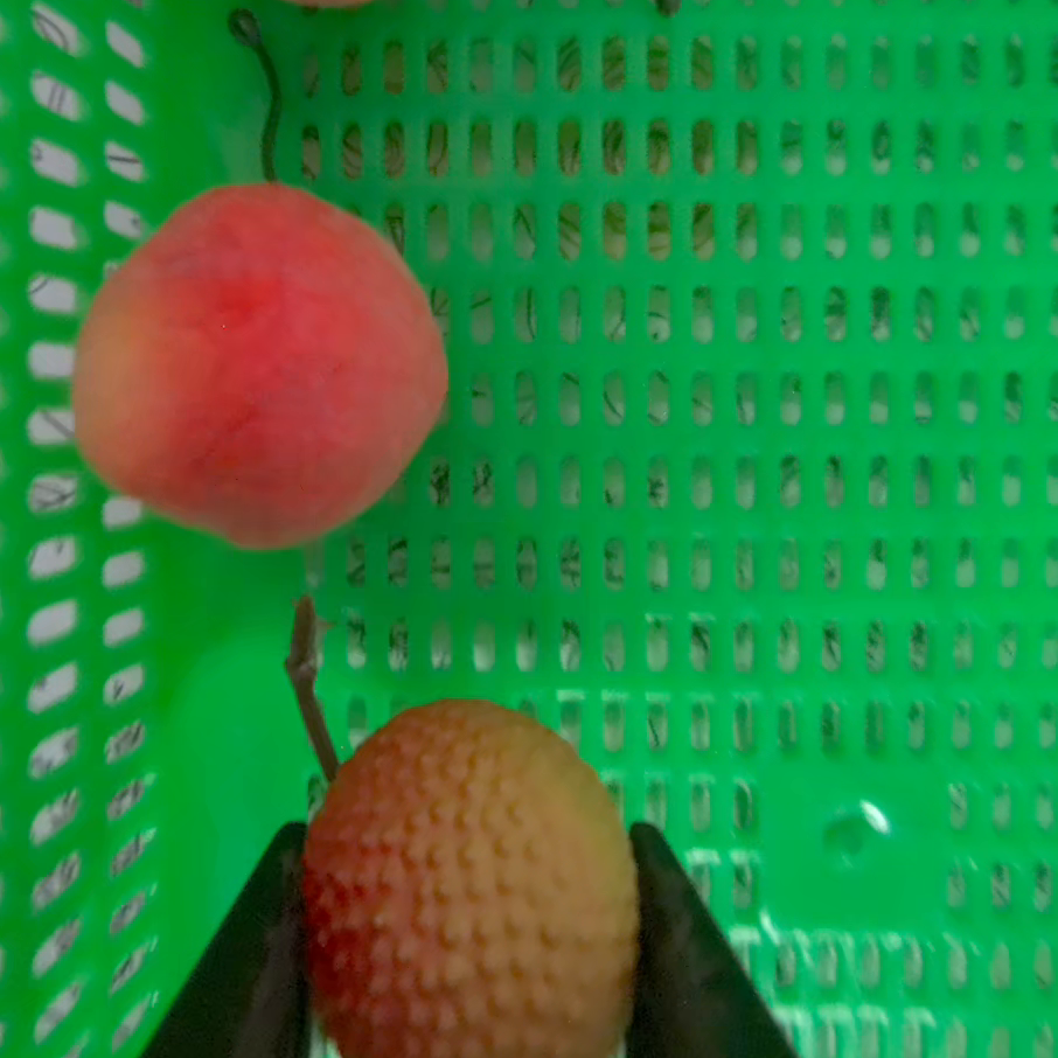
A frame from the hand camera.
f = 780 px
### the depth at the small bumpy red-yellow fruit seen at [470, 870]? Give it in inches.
2.9in

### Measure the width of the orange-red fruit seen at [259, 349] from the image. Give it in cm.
3.7cm

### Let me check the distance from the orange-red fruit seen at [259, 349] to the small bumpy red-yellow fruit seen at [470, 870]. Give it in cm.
5.1cm

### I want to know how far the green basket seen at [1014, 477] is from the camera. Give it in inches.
4.6in

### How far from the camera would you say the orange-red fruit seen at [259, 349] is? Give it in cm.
8.0cm

